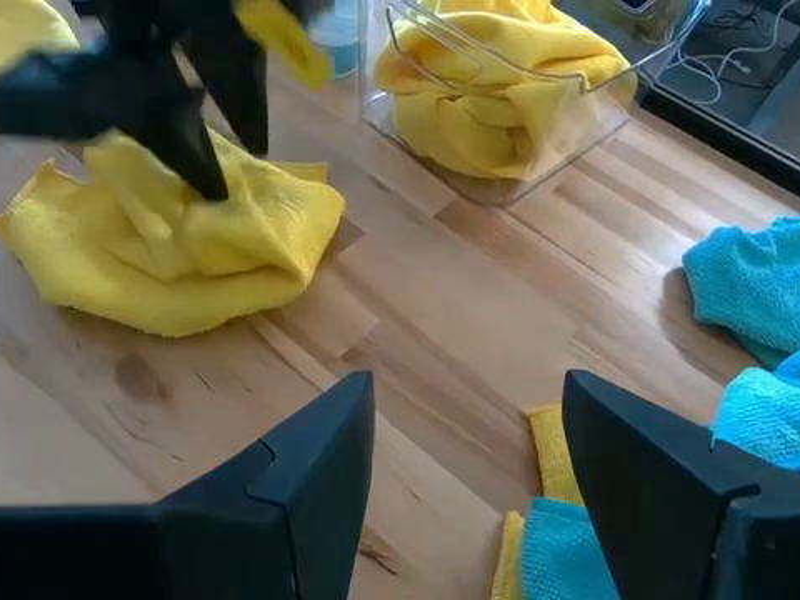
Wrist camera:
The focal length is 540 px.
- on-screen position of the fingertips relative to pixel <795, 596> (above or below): above
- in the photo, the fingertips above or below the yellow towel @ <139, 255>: below
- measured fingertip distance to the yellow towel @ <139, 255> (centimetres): 21.7
